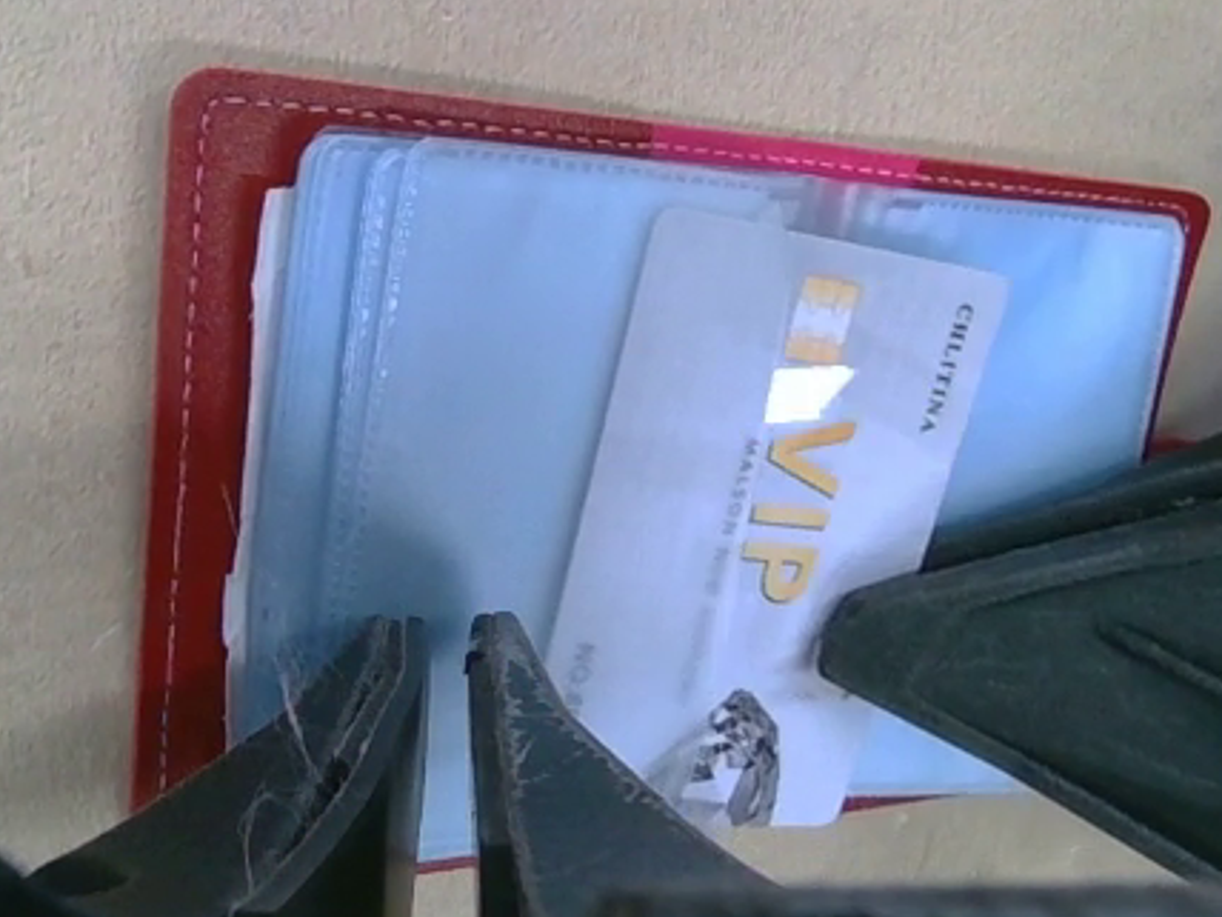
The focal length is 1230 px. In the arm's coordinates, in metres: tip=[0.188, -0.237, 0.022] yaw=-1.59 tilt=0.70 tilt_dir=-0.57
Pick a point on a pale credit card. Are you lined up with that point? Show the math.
Pale credit card: at (812, 338)
Going straight down, the gripper lands at: (402, 601)
Gap right in the image ≈ 0.054 m
Gap up in the image ≈ 0.033 m
Image right, in the arm's axes = (cos(yaw), sin(yaw)) = (cos(-1.59), sin(-1.59)) = (-0.019, -1.000)
Image up, in the arm's axes = (-sin(yaw), cos(yaw)) = (1.000, -0.019)
Move = gap right * image right + gap up * image up = 0.054 * (-0.019, -1.000) + 0.033 * (1.000, -0.019) = (0.032, -0.055) m
Goal = tip + move = (0.188, -0.237) + (0.032, -0.055) = (0.220, -0.292) m
Length of the move = sqrt(0.032^2 + (-0.055)^2) = 0.064 m
Lined up (within 0.02 m)? 0.064 >= 0.02, so no
